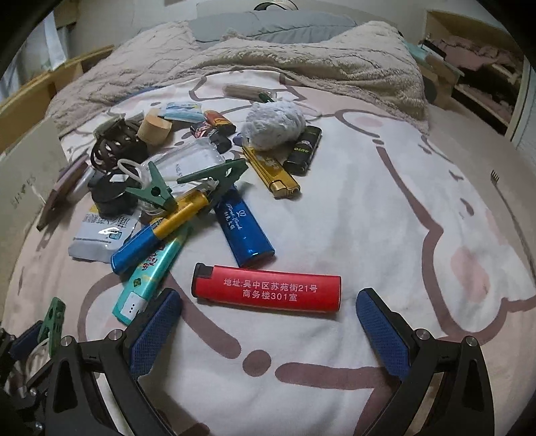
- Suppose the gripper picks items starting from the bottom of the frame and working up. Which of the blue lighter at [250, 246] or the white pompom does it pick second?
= the white pompom
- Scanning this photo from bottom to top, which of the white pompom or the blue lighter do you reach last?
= the white pompom
